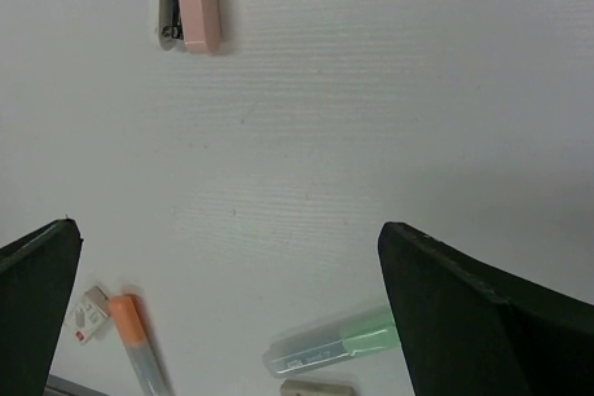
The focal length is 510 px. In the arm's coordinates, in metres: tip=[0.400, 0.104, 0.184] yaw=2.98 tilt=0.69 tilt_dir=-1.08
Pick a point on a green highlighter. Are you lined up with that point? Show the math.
Green highlighter: at (364, 334)
Where the gripper would land, going straight down: (367, 108)
Error right in the image ≈ 0.010 m
Error up in the image ≈ -0.148 m
Image right, in the arm's axes = (cos(yaw), sin(yaw)) = (cos(2.98), sin(2.98)) = (-0.987, 0.161)
Image up, in the arm's axes = (-sin(yaw), cos(yaw)) = (-0.161, -0.987)
Move = error right * image right + error up * image up = 0.010 * (-0.987, 0.161) + (-0.148) * (-0.161, -0.987) = (0.014, 0.148) m
Goal = tip + move = (0.400, 0.104) + (0.014, 0.148) = (0.414, 0.252) m
Distance to move = sqrt(0.014^2 + 0.148^2) = 0.149 m
Lined up (within 0.02 m)? 0.149 >= 0.02, so no
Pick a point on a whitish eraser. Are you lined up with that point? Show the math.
Whitish eraser: at (88, 317)
Where the gripper would land, going straight down: (367, 108)
Error right in the image ≈ -0.232 m
Error up in the image ≈ -0.210 m
Image right, in the arm's axes = (cos(yaw), sin(yaw)) = (cos(2.98), sin(2.98)) = (-0.987, 0.161)
Image up, in the arm's axes = (-sin(yaw), cos(yaw)) = (-0.161, -0.987)
Move = error right * image right + error up * image up = -0.232 * (-0.987, 0.161) + (-0.210) * (-0.161, -0.987) = (0.263, 0.170) m
Goal = tip + move = (0.400, 0.104) + (0.263, 0.170) = (0.663, 0.274) m
Distance to move = sqrt(0.263^2 + 0.170^2) = 0.313 m
Lined up (within 0.02 m)? 0.313 >= 0.02, so no
